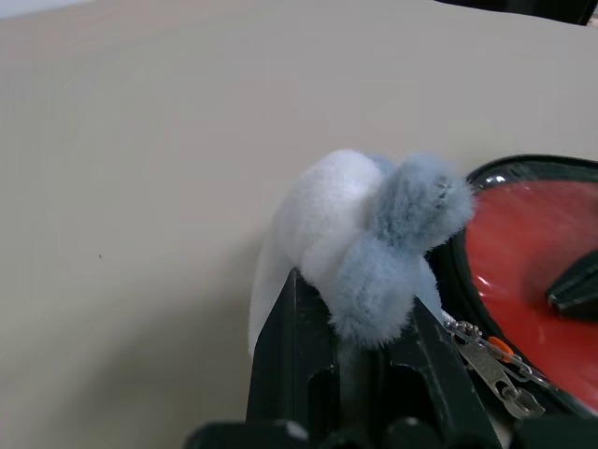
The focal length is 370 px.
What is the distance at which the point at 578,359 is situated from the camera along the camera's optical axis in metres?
0.133

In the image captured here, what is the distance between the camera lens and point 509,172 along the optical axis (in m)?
0.208

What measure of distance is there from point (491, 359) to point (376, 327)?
0.292 feet

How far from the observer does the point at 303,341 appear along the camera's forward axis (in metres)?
0.062

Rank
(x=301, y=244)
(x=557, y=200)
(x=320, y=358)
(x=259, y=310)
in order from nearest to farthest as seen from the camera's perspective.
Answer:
(x=320, y=358) < (x=301, y=244) < (x=259, y=310) < (x=557, y=200)

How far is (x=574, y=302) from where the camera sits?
0.453ft

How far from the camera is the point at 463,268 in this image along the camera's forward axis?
147 millimetres

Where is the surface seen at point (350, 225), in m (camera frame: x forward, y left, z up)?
(0.071, -0.010, 0.000)

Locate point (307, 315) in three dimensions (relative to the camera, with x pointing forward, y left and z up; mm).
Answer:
(67, -1, -16)

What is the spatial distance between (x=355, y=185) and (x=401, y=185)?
0.068ft

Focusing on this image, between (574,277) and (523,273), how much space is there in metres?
0.020

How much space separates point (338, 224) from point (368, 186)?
1.2 centimetres

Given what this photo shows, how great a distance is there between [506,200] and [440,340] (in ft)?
0.519

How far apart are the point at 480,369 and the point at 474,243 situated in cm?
6.3

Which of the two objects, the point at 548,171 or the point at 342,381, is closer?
the point at 342,381

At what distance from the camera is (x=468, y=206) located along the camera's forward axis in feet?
0.199

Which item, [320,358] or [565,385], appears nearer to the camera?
[320,358]

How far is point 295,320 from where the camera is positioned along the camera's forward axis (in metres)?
0.066

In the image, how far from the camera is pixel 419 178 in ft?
0.199

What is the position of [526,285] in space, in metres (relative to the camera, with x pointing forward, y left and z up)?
(0.154, -0.095, -0.025)

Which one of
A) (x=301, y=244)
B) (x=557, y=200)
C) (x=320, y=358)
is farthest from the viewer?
(x=557, y=200)

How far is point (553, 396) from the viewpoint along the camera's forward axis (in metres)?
0.116

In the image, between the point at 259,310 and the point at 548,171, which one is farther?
the point at 548,171
